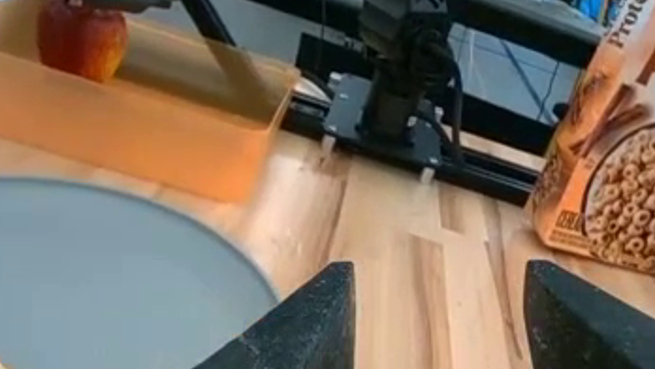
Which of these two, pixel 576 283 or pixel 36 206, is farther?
pixel 36 206

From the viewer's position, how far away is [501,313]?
17.86 inches

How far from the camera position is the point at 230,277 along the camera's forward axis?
38.3cm

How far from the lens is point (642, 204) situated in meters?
0.54

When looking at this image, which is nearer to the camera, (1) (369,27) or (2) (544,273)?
(2) (544,273)

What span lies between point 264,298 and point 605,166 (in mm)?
334

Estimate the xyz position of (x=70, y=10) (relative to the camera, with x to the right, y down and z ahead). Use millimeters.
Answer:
(-215, -147, 536)

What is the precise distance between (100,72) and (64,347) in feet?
1.02

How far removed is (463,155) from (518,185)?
70mm

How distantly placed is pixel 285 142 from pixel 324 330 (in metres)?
0.54

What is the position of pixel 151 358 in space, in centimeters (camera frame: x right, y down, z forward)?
(-8.8, 8.8, 32.1)

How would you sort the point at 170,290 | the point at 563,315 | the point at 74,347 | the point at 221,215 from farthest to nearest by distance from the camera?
1. the point at 221,215
2. the point at 170,290
3. the point at 74,347
4. the point at 563,315

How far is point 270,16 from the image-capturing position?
3.821 ft

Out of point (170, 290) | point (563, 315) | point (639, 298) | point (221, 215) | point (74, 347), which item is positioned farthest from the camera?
point (639, 298)

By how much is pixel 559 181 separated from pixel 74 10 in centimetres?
44.8

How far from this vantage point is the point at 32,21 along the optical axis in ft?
1.87

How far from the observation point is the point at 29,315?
1.064 feet

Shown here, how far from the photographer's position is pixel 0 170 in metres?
0.44

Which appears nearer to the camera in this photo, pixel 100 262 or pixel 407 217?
pixel 100 262

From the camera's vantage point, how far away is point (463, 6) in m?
1.06

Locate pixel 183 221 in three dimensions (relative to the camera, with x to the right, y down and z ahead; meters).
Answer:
(-0.093, 0.024, 0.413)

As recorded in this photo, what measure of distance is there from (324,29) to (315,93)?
448 millimetres

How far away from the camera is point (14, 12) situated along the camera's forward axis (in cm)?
54.4
